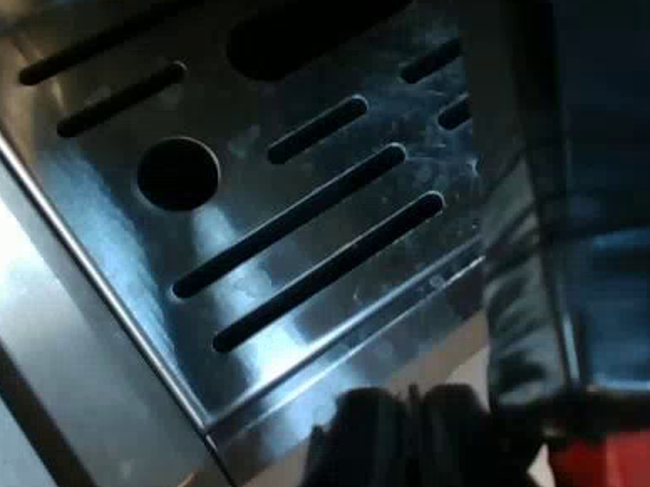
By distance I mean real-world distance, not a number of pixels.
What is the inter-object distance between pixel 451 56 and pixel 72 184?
10.0cm

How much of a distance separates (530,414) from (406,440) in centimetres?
1.6

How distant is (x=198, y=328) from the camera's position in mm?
227

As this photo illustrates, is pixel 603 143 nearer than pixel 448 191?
Yes

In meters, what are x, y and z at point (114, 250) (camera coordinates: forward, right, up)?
(0.231, -0.047, -0.002)

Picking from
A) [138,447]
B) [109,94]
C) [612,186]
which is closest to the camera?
[612,186]

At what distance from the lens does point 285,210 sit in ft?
0.790

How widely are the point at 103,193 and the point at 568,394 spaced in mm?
168

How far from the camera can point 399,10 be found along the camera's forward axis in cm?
26.5

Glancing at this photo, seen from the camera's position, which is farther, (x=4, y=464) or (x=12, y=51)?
(x=12, y=51)

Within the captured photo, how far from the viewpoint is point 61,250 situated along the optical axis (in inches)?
9.10

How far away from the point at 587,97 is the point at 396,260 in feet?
0.464

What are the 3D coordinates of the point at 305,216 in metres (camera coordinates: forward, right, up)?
(0.241, -0.005, 0.006)

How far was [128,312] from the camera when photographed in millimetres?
226

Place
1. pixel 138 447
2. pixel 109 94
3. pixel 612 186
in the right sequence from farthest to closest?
pixel 109 94, pixel 138 447, pixel 612 186

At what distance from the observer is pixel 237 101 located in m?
0.249

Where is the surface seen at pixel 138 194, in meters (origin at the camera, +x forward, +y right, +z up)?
(0.237, -0.043, 0.011)

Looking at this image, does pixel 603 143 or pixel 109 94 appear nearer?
pixel 603 143

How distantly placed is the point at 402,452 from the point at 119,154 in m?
0.155

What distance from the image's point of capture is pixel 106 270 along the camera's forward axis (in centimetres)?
22.9

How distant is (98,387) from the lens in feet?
0.725

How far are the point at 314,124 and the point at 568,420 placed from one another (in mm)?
170

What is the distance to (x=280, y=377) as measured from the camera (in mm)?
226
